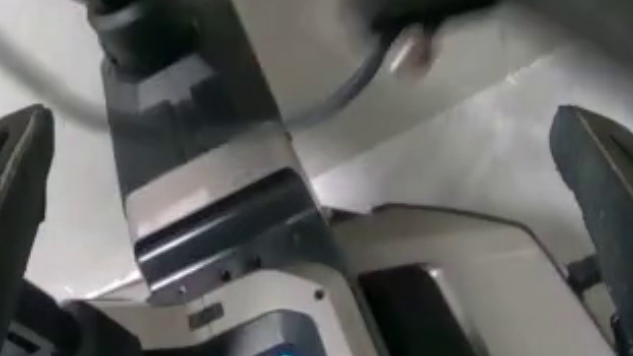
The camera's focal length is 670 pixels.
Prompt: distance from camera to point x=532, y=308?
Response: I'd say 681mm.

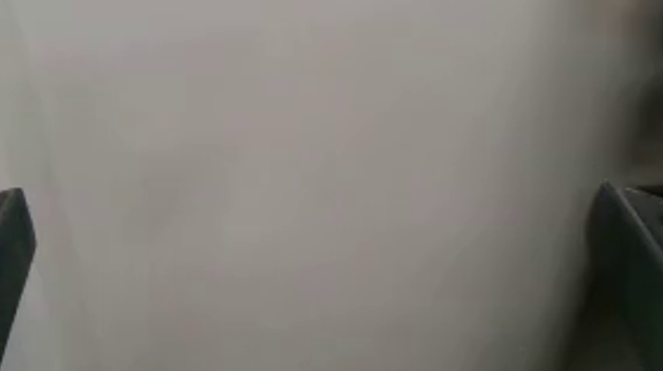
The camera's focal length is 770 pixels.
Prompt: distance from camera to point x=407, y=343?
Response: I'd say 620mm.

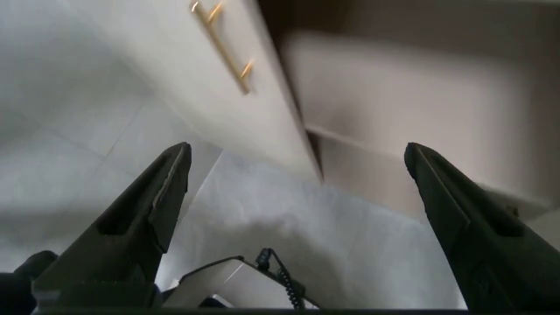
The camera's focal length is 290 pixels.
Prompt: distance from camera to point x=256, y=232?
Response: I'd say 918mm.

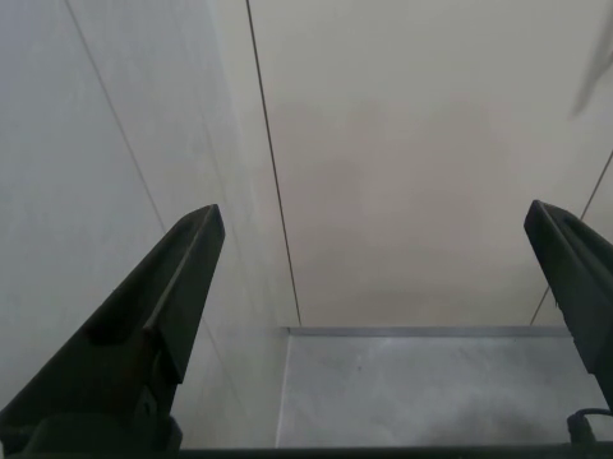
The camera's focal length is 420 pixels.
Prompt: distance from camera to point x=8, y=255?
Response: I'd say 160mm.

